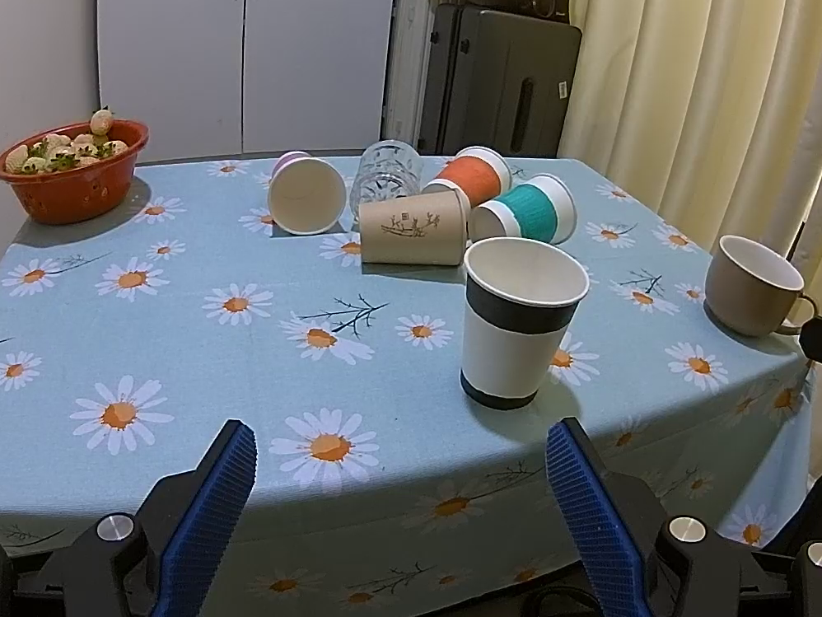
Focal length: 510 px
Since the brown paper cup located at (422, 228) won't move, the beige mug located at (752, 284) must go to the left in the image to meet it.
In distance from the camera, the brown paper cup located at (422, 228) compared with the black-banded white paper cup located at (500, 314) is farther.
For the beige mug to get to the black-banded white paper cup located at (500, 314), it must be dragged across the image to the left.
